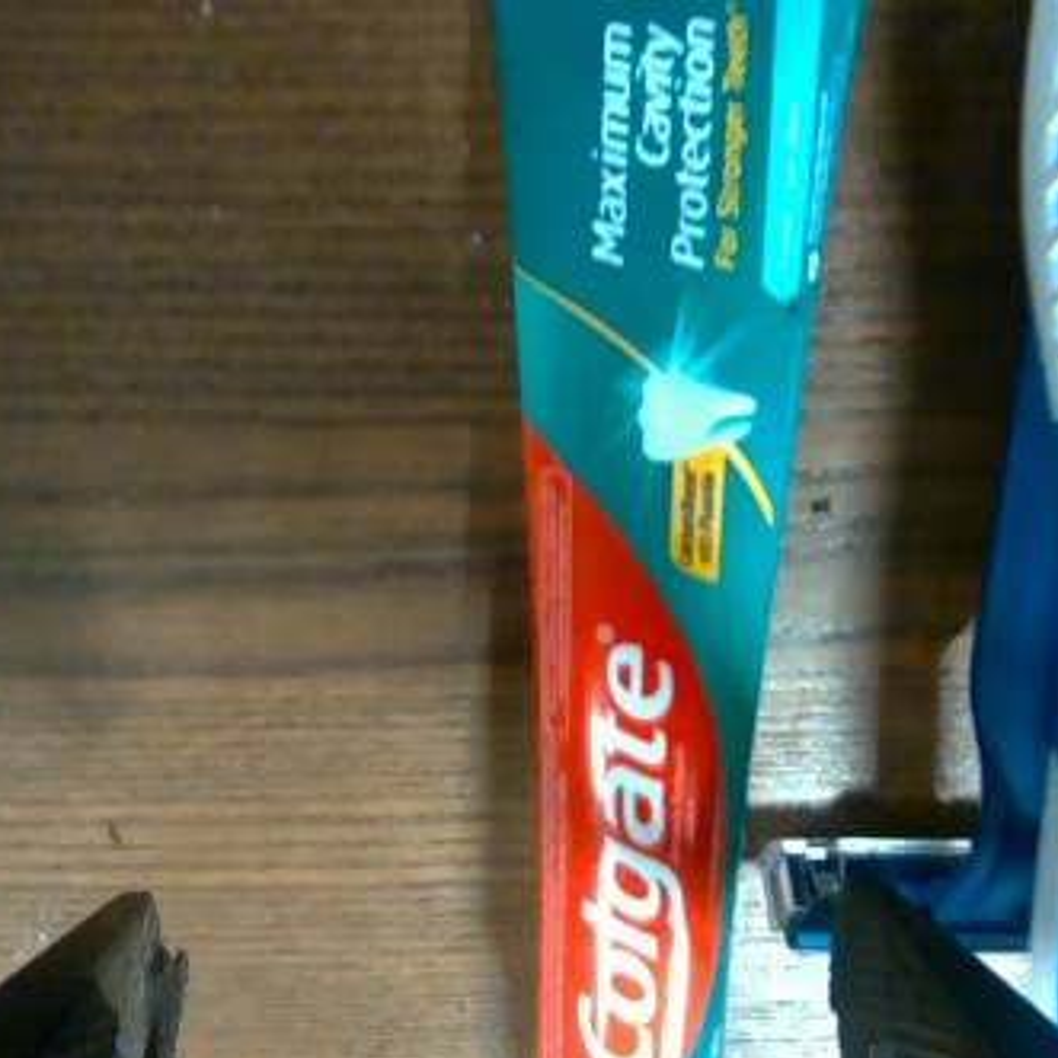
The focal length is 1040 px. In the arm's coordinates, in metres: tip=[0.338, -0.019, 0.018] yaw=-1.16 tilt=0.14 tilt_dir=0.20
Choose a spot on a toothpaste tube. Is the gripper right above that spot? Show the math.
Toothpaste tube: pixel (672, 94)
Going straight down, the gripper lands at: (453, 801)
Error right in the image ≈ 0.018 m
Error up in the image ≈ 0.074 m
Image right, in the arm's axes = (cos(yaw), sin(yaw)) = (cos(-1.16), sin(-1.16)) = (0.399, -0.917)
Image up, in the arm's axes = (-sin(yaw), cos(yaw)) = (0.917, 0.399)
Move = error right × image right + error up × image up = 0.018 × (0.399, -0.917) + 0.074 × (0.917, 0.399) = (0.075, 0.013) m
Goal = tip + move = (0.338, -0.019) + (0.075, 0.013) = (0.413, -0.006) m
Distance to move = √(0.075² + 0.013²) = 0.076 m
Lined up (within 0.02 m)? 0.076 ≥ 0.02, so no
